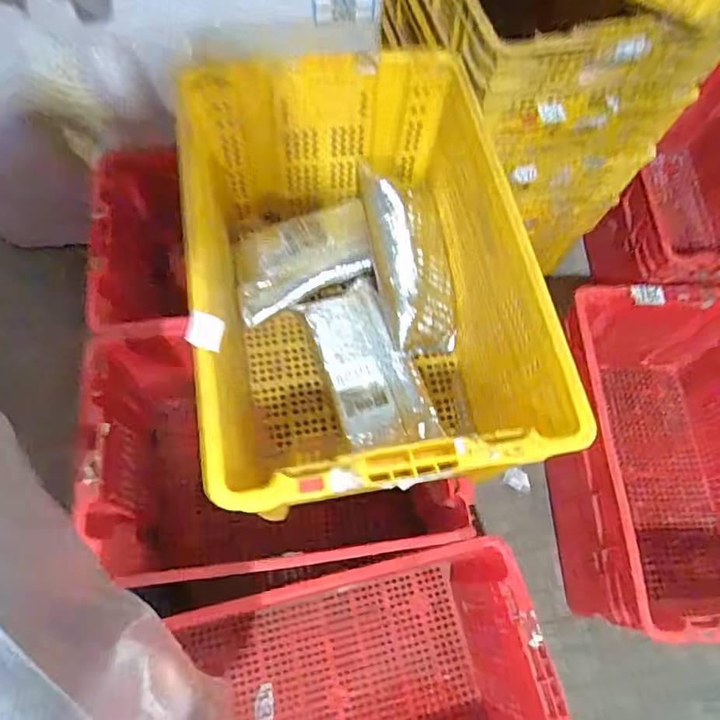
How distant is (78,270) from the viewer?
4.254 feet

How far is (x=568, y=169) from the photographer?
925 millimetres

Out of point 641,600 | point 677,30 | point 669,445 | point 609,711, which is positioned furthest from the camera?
point 669,445

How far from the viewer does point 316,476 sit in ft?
1.676

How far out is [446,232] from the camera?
836 millimetres

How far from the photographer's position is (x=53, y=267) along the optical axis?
130.1 centimetres

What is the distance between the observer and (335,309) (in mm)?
835

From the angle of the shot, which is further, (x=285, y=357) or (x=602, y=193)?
(x=602, y=193)

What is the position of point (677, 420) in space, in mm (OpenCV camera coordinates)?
(697, 132, 1162)

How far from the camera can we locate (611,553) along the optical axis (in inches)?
34.03

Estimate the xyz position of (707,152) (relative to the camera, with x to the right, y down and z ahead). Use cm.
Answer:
(90.7, -54.3, 138.3)

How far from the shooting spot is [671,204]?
56.32 inches

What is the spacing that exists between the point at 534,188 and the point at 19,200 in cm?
105.5

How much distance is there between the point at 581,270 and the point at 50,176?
48.18 inches

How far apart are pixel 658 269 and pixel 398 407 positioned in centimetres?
68.5

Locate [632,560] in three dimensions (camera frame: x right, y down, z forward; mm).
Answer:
(431, 317, 837)

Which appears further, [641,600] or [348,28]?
[348,28]

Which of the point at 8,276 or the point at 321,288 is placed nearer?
the point at 321,288

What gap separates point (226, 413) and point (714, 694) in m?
1.044

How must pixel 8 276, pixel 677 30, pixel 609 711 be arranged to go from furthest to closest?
pixel 8 276, pixel 609 711, pixel 677 30

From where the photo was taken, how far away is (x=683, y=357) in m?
1.164

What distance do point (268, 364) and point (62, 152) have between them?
0.575m

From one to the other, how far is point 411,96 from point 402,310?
31.5 centimetres
